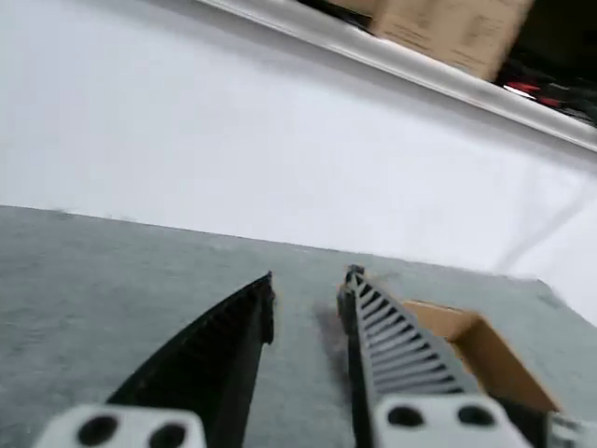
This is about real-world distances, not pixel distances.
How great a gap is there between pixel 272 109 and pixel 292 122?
2.7cm

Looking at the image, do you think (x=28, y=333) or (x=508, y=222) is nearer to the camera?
(x=28, y=333)

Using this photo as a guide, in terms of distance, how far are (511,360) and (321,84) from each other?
0.34 metres

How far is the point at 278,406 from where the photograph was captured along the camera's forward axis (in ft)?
0.99

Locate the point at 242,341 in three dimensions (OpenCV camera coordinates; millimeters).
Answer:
(-13, 29, 103)

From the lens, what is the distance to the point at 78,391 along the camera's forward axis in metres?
0.26

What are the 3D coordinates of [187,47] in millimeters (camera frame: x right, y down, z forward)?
(-104, -166, 395)

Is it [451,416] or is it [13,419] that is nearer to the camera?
[451,416]

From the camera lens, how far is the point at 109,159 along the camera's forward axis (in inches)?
16.62

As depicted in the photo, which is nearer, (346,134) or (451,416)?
(451,416)

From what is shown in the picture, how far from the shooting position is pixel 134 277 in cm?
37.8

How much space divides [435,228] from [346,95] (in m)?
0.26

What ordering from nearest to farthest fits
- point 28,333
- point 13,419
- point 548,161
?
point 13,419 → point 28,333 → point 548,161

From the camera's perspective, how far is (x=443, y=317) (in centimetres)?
44.1

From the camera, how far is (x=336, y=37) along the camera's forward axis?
1.365 feet

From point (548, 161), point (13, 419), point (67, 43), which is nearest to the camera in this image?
point (13, 419)

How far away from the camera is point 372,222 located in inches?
22.63

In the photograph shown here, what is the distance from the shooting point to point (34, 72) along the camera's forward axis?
0.37m

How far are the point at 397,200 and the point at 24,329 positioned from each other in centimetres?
44.2

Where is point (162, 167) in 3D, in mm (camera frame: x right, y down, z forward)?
(-142, -60, 444)

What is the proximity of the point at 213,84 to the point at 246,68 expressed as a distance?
3.7 centimetres

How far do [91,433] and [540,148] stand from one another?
0.68 m

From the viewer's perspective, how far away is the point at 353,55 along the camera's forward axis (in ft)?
1.44
